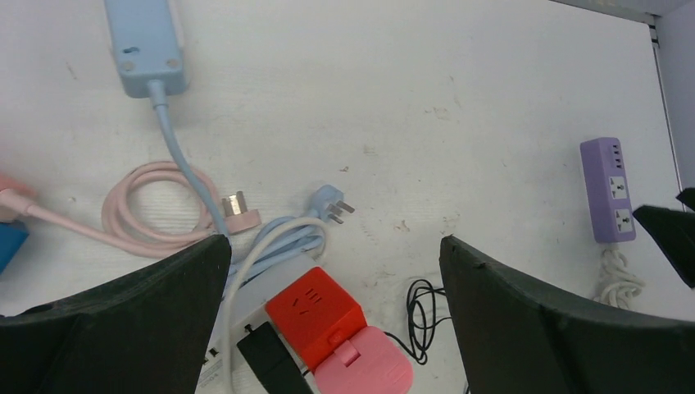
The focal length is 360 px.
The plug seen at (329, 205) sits 209 millimeters from the gripper's fingertips.
